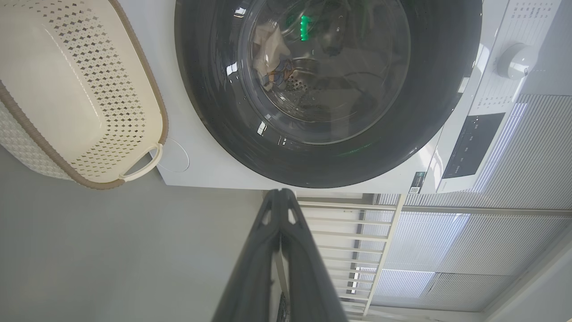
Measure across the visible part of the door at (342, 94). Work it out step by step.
Actual size ~ 43.6 cm
Endpoints: (188, 94), (459, 94)
Size in the image = 459 - 188 = 271 px
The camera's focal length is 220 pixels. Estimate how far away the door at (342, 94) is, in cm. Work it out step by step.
Depth = focal length * actual size / size in the image = 220 * 43.6 / 271 = 35.4 cm
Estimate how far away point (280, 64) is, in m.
0.461
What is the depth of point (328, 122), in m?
0.441
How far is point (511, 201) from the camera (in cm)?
124.7
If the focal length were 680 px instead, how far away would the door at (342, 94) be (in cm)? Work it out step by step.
Depth = focal length * actual size / size in the image = 680 * 43.6 / 271 = 109.4 cm
